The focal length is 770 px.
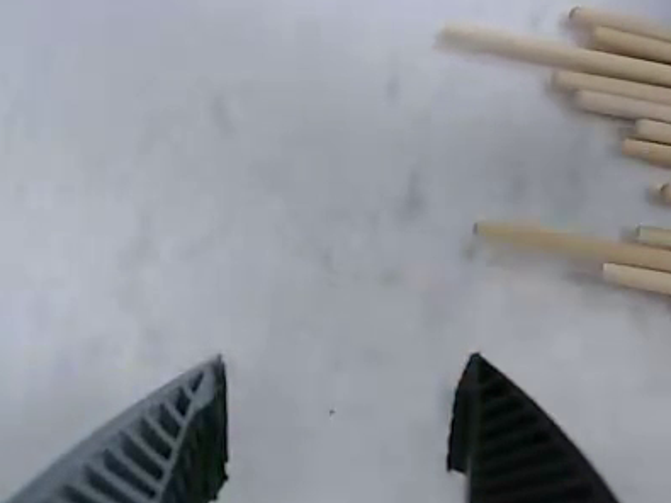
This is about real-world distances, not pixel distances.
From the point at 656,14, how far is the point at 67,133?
0.161 metres

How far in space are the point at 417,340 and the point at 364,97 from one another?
67 mm

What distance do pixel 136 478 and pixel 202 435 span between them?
0.060 feet

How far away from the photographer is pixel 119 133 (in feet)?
0.677

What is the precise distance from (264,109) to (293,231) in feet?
0.122

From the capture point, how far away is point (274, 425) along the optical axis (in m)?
0.177

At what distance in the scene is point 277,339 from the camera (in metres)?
0.184

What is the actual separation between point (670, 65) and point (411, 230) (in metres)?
0.081

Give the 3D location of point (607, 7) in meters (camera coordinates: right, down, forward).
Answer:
(0.072, -0.065, 0.214)

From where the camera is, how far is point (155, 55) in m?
0.215

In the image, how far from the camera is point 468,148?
201mm

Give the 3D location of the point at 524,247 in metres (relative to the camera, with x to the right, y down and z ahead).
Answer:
(0.045, -0.001, 0.191)

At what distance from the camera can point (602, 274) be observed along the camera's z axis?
0.616 ft

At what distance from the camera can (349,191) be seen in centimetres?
19.7

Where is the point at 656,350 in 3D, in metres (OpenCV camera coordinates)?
(0.071, 0.022, 0.182)

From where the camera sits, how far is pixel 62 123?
209mm

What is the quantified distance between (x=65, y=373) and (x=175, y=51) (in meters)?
0.095

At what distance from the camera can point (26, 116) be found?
8.27 inches
